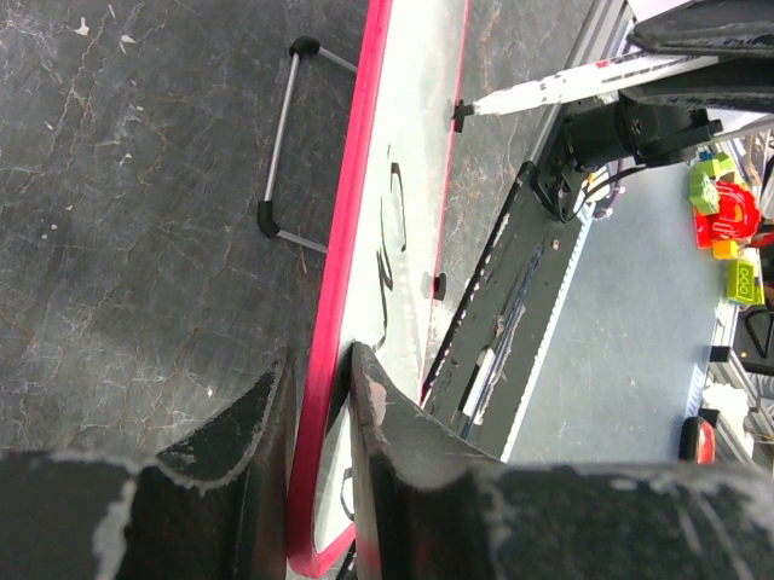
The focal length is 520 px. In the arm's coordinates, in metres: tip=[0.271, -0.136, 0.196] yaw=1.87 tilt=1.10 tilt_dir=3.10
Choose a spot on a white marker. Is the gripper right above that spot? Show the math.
White marker: pixel (616, 73)
Spot straight below the gripper: (145, 356)
Offset right in the picture ≈ 0.080 m
Offset up in the picture ≈ 0.088 m
Picture right, in the arm's axes = (cos(yaw), sin(yaw)) = (cos(1.87), sin(1.87)) = (-0.295, 0.956)
Picture up, in the arm's axes = (-sin(yaw), cos(yaw)) = (-0.956, -0.295)
Move = offset right × picture right + offset up × picture up = 0.080 × (-0.295, 0.956) + 0.088 × (-0.956, -0.295) = (-0.108, 0.051) m
Target = tip + move = (0.271, -0.136) + (-0.108, 0.051) = (0.163, -0.085) m
Length of the move = √((-0.108)² + 0.051²) = 0.119 m
Lined up (within 0.02 m)? 0.119 ≥ 0.02, so no
